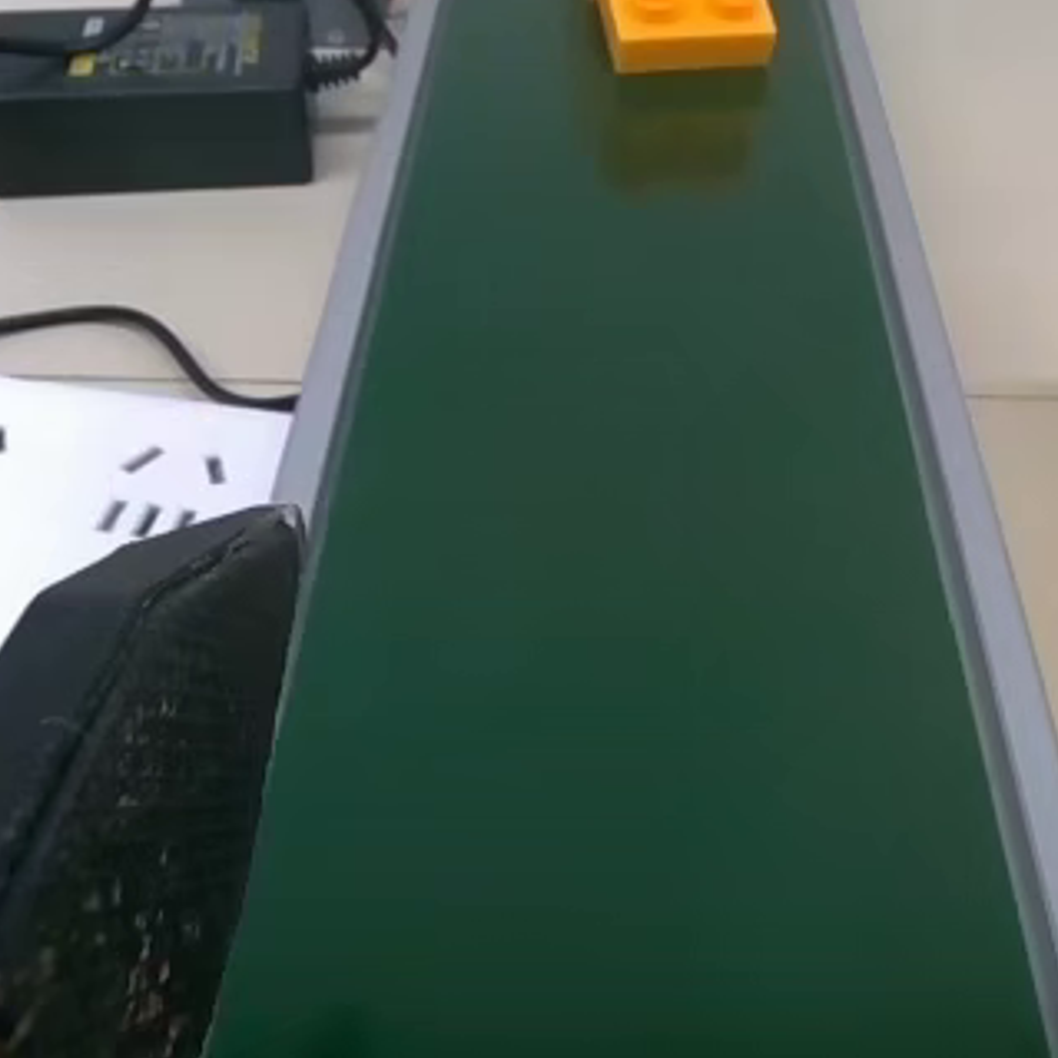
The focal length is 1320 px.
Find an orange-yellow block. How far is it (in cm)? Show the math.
Position in the image: (664, 24)
Endpoints: (606, 27), (772, 19)
Apparent span = √((772 - 606)² + (27 - 19)²) = 166 px
Actual span ≈ 3.4 cm
Distance = focal length · actual span / apparent span = 1320 · 3.4 / 166 = 27.0 cm
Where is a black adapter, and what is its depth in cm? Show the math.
Position in the image: (194, 104)
Endpoints: (132, 35), (140, 191)
Apparent span = √((140 - 132)² + (191 - 35)²) = 156 px
Actual span ≈ 4.2 cm
Distance = focal length · actual span / apparent span = 1320 · 4.2 / 156 = 35.5 cm
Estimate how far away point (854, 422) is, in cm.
19.4
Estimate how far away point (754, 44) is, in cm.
26.8
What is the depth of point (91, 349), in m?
0.311
